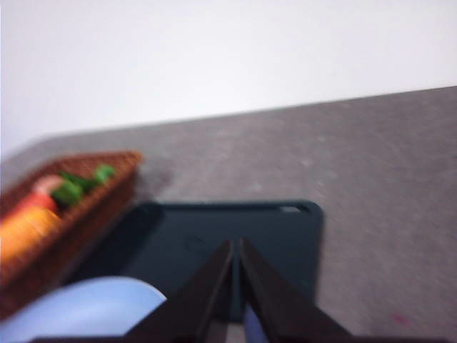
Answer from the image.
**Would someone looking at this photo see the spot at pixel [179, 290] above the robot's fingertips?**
No.

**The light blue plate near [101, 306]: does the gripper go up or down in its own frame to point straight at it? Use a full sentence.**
In gripper coordinates, pointing straight at the light blue plate near [101, 306] requires the gripper to move down.

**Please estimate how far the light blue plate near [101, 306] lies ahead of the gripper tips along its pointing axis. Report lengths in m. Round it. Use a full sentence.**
In the pointing direction, the distance still to close between the jaws and the light blue plate near [101, 306] is 0.13 m.

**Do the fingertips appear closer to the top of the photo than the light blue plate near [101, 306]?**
Yes.

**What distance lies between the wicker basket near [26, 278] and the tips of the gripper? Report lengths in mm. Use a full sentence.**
The wicker basket near [26, 278] lies roughly 297 mm from the fingertips.

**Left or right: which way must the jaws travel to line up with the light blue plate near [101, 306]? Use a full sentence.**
To center on the light blue plate near [101, 306], the arm must translate left.

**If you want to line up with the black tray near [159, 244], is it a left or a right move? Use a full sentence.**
Horizontally, the black tray near [159, 244] is offset from the gripper to the left.

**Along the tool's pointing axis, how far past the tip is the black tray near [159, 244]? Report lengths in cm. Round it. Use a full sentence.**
The axial distance from the jaws to the black tray near [159, 244] is 21 cm.

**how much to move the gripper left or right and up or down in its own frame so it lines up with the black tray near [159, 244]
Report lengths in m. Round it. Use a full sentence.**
To center the black tray near [159, 244] on the tool axis, the gripper moves 0.09 m to the left and 0.14 m down.

